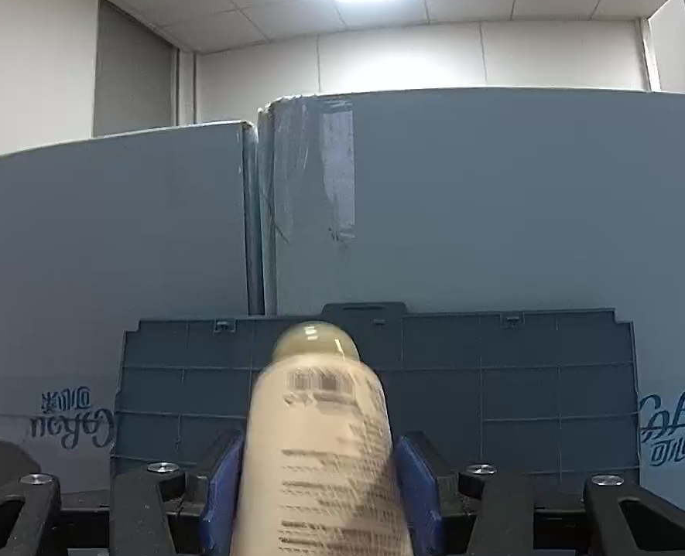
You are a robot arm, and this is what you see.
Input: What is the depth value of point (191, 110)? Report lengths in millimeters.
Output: 4104
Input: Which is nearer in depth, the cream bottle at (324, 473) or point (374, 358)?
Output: cream bottle at (324, 473)
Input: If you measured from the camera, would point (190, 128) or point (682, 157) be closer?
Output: point (682, 157)
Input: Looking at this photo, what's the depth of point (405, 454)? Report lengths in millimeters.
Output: 117
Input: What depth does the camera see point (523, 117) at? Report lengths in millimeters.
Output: 210
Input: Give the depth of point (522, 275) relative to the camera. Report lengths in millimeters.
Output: 210
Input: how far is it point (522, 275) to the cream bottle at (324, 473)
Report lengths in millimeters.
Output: 128
